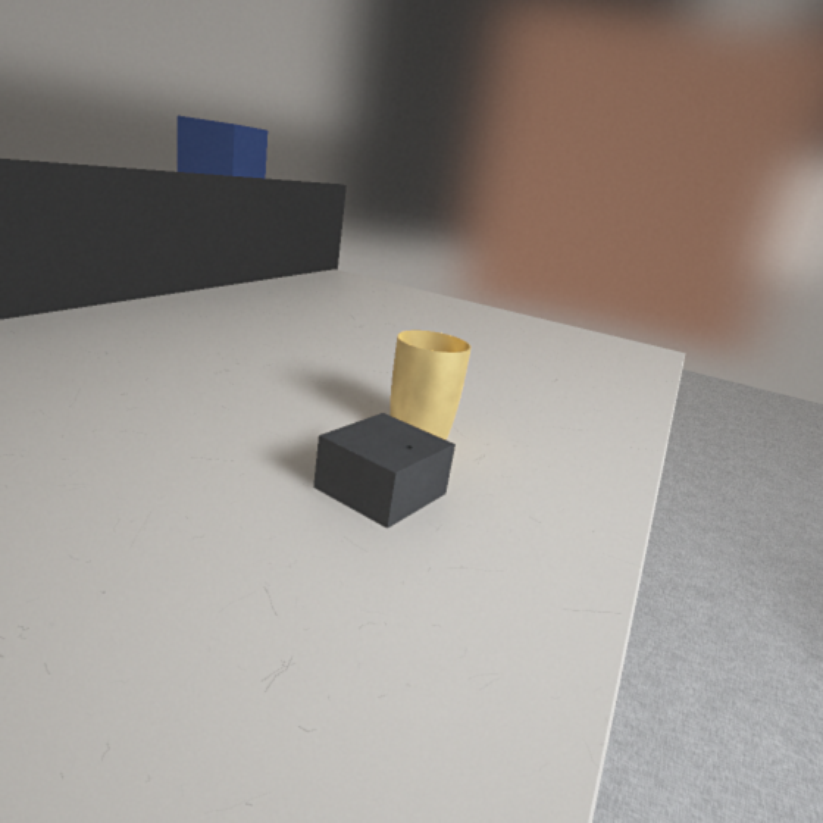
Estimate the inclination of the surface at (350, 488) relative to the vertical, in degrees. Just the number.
0
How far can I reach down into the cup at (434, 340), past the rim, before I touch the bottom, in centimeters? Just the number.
11
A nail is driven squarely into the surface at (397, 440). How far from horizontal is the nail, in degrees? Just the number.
89
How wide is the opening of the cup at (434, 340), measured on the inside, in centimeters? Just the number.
8
